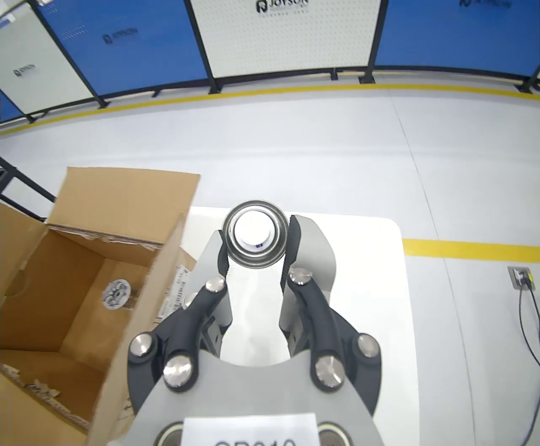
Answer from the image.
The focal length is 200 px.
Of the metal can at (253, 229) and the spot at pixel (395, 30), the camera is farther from the spot at pixel (395, 30).
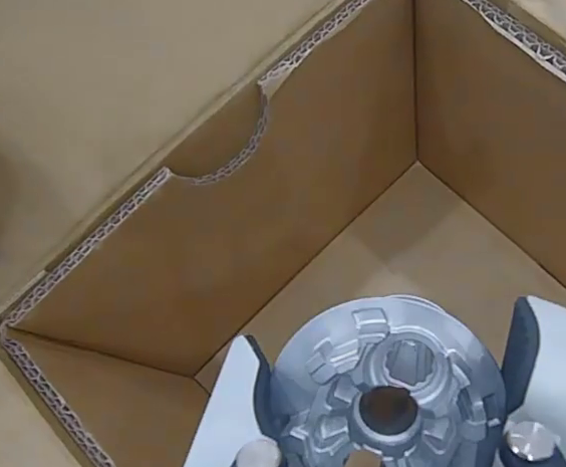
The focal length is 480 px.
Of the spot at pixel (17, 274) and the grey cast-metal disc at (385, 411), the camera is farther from the spot at pixel (17, 274).
